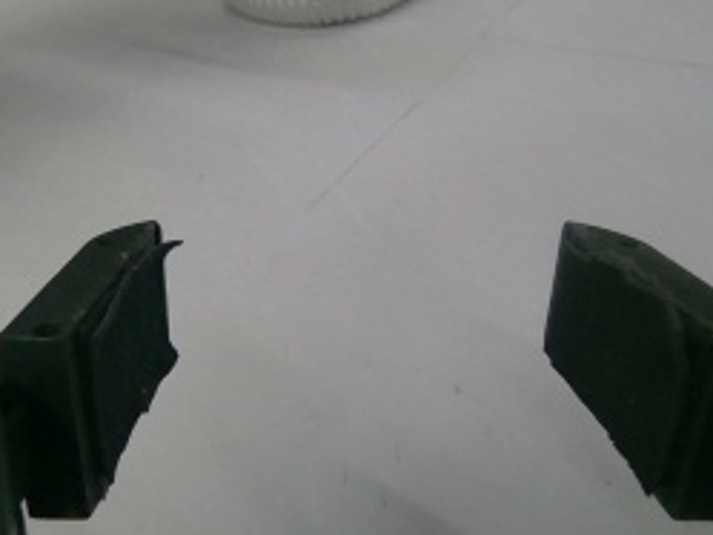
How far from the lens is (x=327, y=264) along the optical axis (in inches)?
7.45

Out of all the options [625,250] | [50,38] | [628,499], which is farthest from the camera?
[50,38]

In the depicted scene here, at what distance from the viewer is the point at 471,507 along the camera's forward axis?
13.3cm

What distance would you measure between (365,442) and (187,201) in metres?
0.117

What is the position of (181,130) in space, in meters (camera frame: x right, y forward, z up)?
(-0.074, 0.258, 0.058)

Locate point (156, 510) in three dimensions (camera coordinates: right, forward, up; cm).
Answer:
(-4.6, 13.9, -5.5)

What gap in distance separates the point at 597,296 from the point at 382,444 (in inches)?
2.79

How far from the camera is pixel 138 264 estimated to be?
8.3 centimetres

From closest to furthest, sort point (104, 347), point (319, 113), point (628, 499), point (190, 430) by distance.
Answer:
point (104, 347)
point (628, 499)
point (190, 430)
point (319, 113)

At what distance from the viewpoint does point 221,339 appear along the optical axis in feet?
0.568

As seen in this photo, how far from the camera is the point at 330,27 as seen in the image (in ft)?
1.020

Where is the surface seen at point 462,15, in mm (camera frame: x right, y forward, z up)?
(51, 302, 122)

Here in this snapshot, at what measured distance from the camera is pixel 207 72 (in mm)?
293

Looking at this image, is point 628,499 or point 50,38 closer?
point 628,499

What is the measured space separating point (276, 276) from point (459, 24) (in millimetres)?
175

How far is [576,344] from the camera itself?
3.83 inches

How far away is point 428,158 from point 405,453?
11.4 cm

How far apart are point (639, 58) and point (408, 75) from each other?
91 mm

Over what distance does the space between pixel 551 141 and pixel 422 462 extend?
129 millimetres

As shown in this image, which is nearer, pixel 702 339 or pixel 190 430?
pixel 702 339

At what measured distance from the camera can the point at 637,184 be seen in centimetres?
19.8

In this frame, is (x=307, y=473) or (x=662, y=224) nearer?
(x=307, y=473)

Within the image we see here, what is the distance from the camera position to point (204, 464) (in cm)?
14.6
